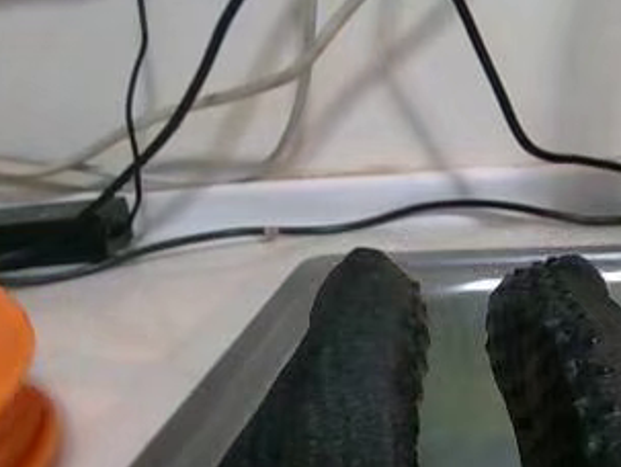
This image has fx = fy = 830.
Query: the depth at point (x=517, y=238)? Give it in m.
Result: about 0.509 meters
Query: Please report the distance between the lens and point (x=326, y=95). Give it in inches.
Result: about 22.3 inches
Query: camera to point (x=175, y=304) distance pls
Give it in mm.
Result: about 485 millimeters
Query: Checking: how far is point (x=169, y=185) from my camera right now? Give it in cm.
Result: about 61.5 centimeters
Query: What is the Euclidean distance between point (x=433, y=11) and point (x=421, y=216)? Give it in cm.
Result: about 13.7 centimeters
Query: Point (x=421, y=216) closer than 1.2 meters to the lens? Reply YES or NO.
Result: YES
